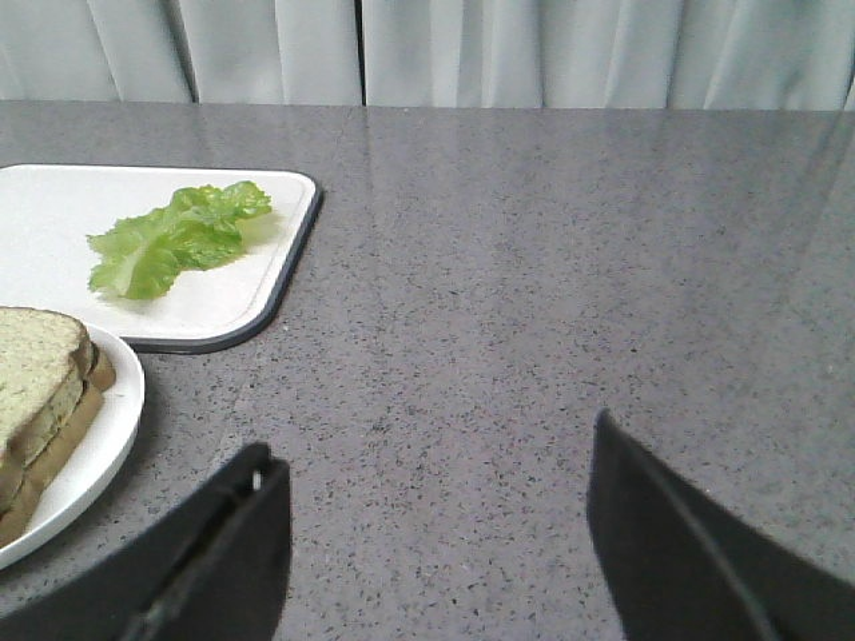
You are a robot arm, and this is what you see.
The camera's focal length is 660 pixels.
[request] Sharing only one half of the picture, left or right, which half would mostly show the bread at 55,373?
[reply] Left
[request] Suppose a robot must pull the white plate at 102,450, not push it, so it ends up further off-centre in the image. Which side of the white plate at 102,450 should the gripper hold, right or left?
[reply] Left
